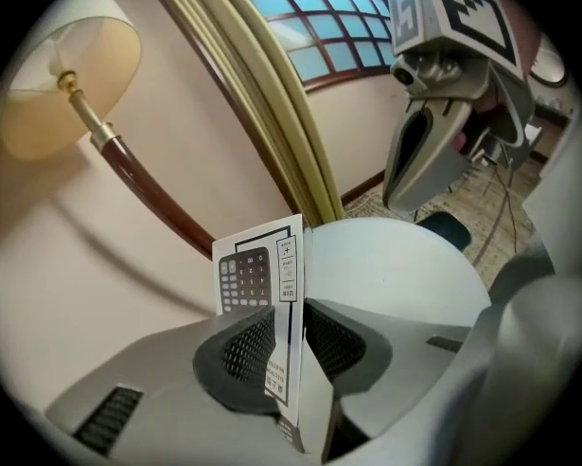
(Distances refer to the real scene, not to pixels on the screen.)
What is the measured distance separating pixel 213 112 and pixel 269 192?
42.8 centimetres

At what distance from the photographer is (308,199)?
0.837 m

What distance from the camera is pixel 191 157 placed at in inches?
18.87

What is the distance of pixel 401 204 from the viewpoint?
10.5 centimetres

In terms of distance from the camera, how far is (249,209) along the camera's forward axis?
27.42 inches

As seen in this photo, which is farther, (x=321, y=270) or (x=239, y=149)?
(x=239, y=149)

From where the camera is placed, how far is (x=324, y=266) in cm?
29.5

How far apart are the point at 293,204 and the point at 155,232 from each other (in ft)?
2.239

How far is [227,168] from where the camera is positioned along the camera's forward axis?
21.85 inches

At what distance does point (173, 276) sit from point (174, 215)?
1.135ft

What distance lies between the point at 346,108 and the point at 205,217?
1.132 meters

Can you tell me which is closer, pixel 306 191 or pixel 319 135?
pixel 319 135

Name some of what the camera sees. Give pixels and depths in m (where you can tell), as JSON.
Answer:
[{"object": "calculator", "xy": [257, 274]}, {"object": "round white table", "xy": [405, 266], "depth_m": 0.216}]

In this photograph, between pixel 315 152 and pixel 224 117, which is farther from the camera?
pixel 315 152

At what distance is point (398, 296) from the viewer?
0.628 feet

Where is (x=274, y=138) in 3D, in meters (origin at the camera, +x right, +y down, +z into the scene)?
(-0.073, -0.441, 0.594)

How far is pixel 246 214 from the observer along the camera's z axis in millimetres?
706

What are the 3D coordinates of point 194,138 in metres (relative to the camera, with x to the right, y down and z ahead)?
(-0.386, -0.378, 0.443)
